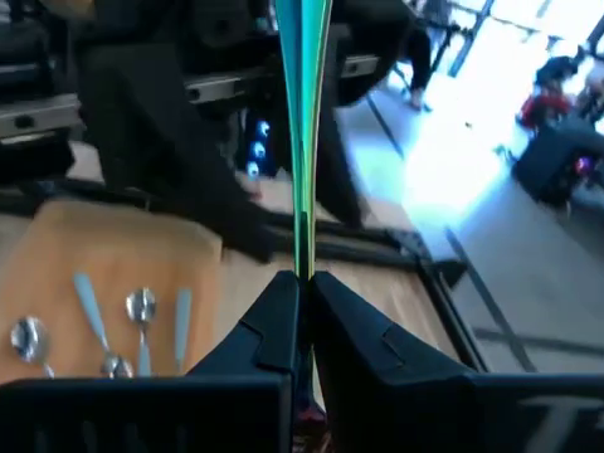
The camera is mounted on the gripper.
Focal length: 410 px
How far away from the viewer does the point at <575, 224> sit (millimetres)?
Around 3178 millimetres
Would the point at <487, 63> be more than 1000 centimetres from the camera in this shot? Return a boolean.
False
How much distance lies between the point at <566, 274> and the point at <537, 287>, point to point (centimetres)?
Around 35.5 centimetres
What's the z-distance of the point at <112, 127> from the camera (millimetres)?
Around 132 millimetres
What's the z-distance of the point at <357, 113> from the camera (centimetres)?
Around 375.2 centimetres
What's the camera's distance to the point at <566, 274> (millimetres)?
Around 2537 millimetres
